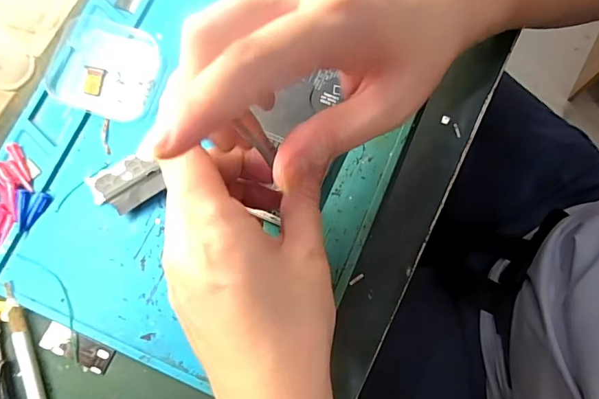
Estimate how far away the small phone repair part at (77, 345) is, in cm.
25.9
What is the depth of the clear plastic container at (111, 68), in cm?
28.8
